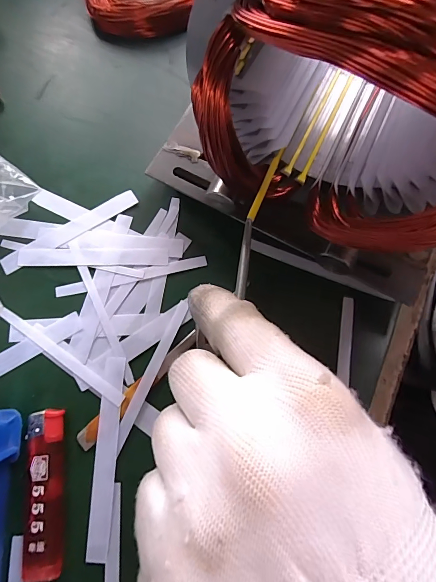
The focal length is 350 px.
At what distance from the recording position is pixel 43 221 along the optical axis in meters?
0.244

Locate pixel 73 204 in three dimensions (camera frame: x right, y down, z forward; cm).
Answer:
(-11.3, -6.8, 24.9)

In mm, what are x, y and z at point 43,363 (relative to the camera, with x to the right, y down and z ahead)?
(-117, 47, 224)

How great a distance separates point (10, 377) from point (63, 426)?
0.048m

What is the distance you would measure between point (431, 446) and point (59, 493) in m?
0.362

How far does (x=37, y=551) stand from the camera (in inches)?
7.72

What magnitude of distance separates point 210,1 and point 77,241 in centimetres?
17.5

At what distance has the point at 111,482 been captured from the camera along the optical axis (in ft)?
0.714

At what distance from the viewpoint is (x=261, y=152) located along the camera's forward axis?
0.608 feet

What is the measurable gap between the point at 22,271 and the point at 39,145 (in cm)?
10.9

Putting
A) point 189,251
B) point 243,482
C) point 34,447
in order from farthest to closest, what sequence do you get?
point 189,251 > point 34,447 > point 243,482

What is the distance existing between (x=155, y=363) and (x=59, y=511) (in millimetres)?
97

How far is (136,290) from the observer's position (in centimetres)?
24.1

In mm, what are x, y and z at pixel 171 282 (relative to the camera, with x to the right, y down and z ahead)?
(-36, -7, 247)

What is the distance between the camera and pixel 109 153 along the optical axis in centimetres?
26.6

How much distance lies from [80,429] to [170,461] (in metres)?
0.129

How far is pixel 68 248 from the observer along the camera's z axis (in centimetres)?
24.1

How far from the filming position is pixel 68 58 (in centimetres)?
28.4

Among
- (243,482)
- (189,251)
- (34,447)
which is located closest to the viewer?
(243,482)

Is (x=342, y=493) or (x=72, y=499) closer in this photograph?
(x=342, y=493)

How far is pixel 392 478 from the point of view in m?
0.106

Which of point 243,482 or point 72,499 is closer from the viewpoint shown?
point 243,482

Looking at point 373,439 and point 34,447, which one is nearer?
point 373,439
